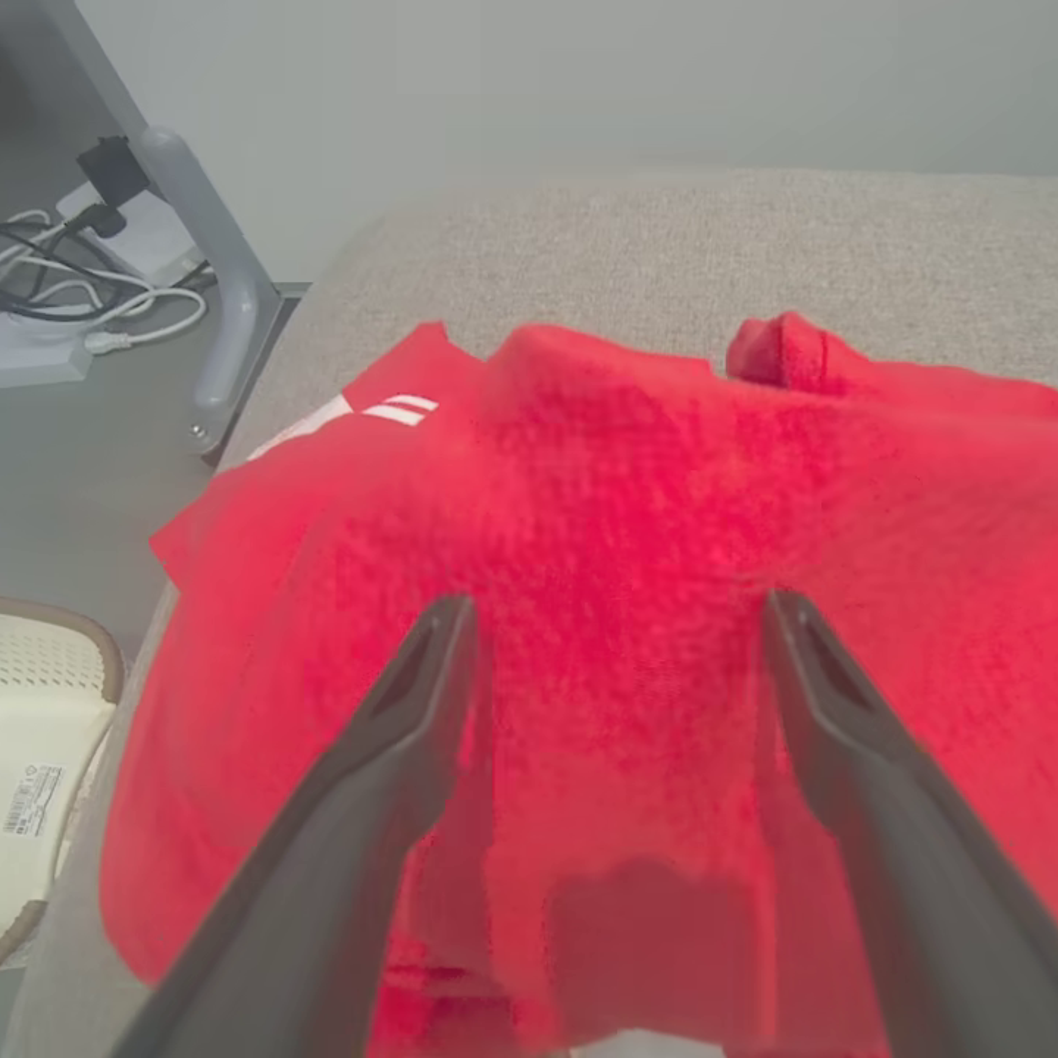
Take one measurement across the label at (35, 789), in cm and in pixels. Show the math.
True size: about 5.5 cm
Endpoints: (20, 834), (44, 765)
Size in pixels = sqrt((44 - 20)^2 + (834 - 765)^2) = 73 px
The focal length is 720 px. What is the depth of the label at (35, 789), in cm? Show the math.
Depth = focal length * true size / size in pixels = 720 * 5.5 / 73 = 54.2 cm
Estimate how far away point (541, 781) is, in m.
0.11
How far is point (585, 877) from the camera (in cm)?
11.1
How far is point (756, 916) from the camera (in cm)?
11.2
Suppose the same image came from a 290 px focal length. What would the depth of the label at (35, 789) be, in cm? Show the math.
Depth = focal length * true size / size in pixels = 290 * 5.5 / 73 = 21.8 cm
